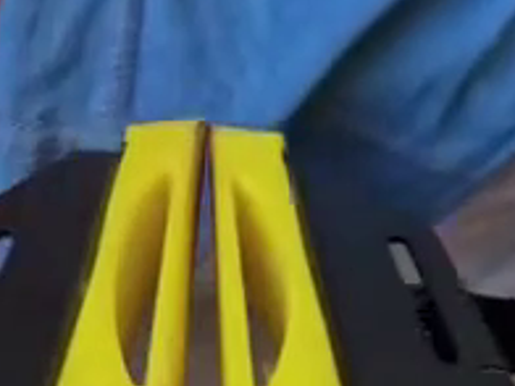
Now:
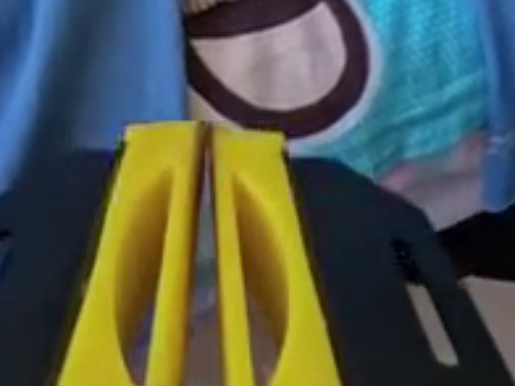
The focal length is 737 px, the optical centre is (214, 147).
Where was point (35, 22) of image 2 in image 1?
out of view
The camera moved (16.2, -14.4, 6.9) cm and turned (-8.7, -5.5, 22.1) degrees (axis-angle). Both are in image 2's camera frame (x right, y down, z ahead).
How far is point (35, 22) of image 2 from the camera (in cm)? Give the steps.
Same point in image 1: out of view, so can't triangulate
Depth by eye ≈ 20.3 cm
